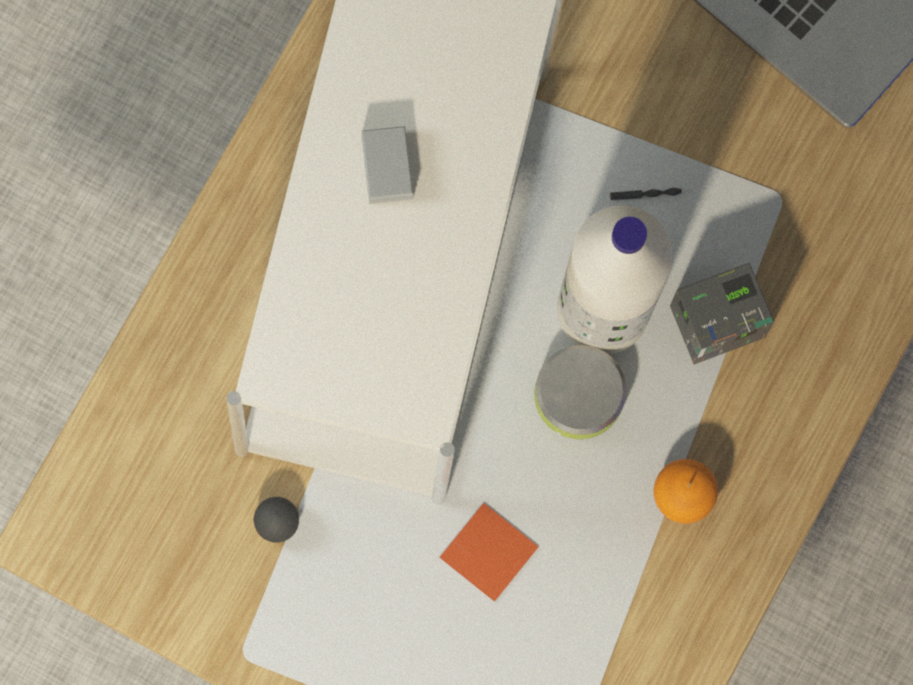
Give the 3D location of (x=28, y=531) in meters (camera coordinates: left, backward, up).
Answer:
(0.398, -3.294, -0.176)

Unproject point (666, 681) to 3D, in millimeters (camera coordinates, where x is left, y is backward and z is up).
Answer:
(-195, -3286, -315)

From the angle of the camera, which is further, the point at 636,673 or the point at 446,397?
the point at 636,673

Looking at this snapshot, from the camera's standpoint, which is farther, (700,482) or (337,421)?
(700,482)

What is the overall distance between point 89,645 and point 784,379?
99.0 cm

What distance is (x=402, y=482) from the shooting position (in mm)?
3296

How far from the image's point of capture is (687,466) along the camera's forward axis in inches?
128.94

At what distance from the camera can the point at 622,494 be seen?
3.319 meters

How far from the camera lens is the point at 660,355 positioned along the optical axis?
10.980 feet

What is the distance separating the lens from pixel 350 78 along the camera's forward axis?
3118 mm

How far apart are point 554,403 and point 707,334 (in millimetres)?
156

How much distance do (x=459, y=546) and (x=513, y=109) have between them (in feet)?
1.439

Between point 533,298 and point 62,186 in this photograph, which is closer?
point 533,298

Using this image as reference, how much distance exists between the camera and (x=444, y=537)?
3.305 metres

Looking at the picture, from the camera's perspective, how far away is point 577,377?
3.304 m

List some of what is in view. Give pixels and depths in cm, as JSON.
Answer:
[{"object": "can", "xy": [580, 392], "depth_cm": 330.1}]

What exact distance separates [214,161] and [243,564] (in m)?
0.884

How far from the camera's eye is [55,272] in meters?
4.040
